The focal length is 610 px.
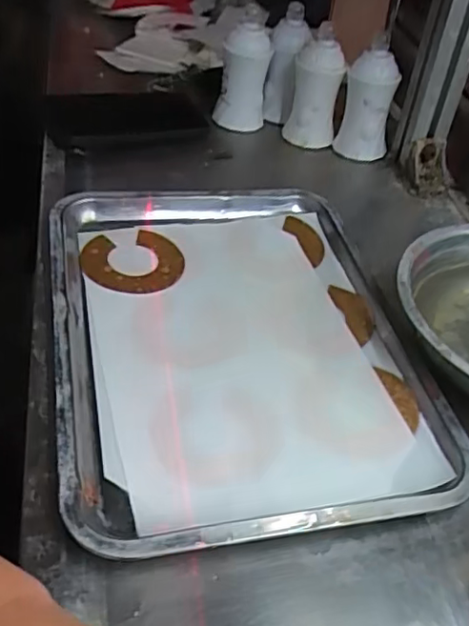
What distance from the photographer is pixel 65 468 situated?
340 millimetres

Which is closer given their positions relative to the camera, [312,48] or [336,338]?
[336,338]

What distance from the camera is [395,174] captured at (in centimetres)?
69.7

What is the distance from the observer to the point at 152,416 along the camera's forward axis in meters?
0.409

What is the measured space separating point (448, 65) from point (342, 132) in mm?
129

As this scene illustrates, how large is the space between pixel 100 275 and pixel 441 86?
0.398m

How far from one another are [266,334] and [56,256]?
0.581 feet

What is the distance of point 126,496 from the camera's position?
35.2cm

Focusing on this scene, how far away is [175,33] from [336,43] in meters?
0.291

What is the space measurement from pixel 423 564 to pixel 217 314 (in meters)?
0.242

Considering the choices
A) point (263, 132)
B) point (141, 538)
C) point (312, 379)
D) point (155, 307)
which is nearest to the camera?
point (141, 538)

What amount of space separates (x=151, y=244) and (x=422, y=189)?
310mm

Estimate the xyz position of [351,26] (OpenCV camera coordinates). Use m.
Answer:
(0.127, -0.310, 0.692)

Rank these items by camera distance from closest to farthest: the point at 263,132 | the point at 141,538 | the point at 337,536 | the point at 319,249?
the point at 141,538
the point at 337,536
the point at 319,249
the point at 263,132

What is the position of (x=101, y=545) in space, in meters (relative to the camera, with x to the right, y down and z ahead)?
(-0.070, 0.122, 0.308)

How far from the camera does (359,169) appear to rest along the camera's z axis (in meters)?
0.714

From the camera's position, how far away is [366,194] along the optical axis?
2.326ft

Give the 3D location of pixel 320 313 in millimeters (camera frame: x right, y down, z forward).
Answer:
(70, 1, 494)

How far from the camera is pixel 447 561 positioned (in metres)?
0.342

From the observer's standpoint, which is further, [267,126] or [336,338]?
[267,126]

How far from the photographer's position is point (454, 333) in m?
0.476

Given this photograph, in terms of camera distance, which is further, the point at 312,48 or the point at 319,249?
the point at 312,48

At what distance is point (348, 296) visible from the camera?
0.505 meters
